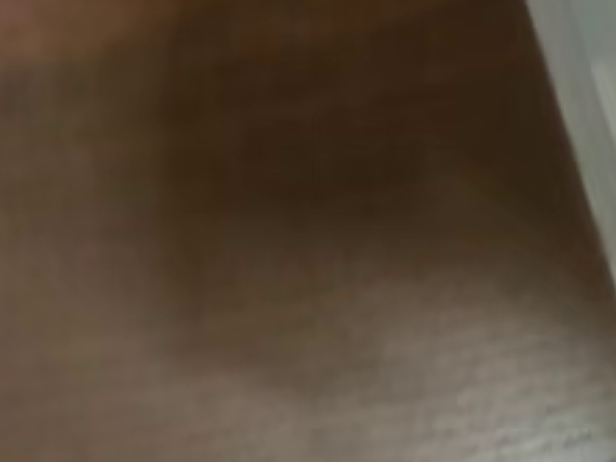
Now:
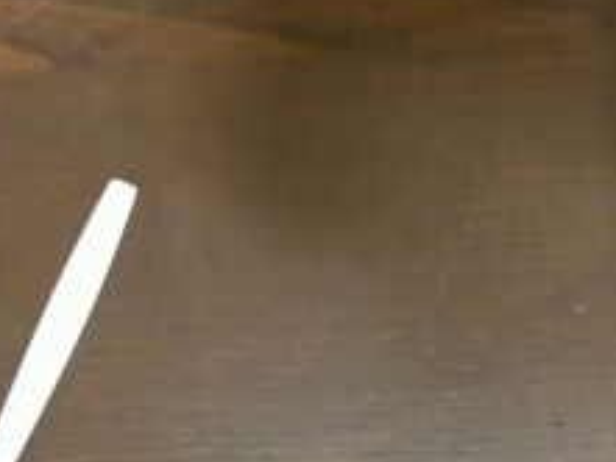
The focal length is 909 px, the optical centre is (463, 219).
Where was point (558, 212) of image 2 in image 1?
[439, 350]
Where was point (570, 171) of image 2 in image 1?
[449, 274]
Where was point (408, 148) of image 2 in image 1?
[157, 278]
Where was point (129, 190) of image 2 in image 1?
out of view
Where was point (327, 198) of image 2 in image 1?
[32, 386]
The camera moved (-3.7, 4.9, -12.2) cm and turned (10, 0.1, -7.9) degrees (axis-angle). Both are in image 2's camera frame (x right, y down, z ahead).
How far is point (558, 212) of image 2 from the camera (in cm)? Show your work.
Same point in image 1: (439, 350)
Lens distortion: small
Without the rotation = (439, 350) rotated by (-10, -0.1, 7.9) degrees = (407, 512)
Disparity in y = 512 - 212 = 300 px
Pixels from centre = 512 - 219 = 293 px
Depth = (focal length * move down - pixels from centre * move ahead) / disparity = (909 * 4.9 - 293 * (-12.2)) / 300 = (4454.1 - (-3574.6)) / 300 = 8028.7 / 300 = 26.8 cm
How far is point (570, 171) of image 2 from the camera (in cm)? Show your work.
Same point in image 1: (449, 274)
Lens distortion: small
Without the rotation = (449, 274) rotated by (-10, -0.1, 7.9) degrees = (428, 433)
Disparity in y = 433 - 171 = 262 px
Pixels from centre = 433 - 219 = 214 px
Depth = (focal length * move down - pixels from centre * move ahead) / disparity = (909 * 4.9 - 214 * (-12.2)) / 262 = (4454.1 - (-2610.8)) / 262 = 7064.9 / 262 = 27.0 cm
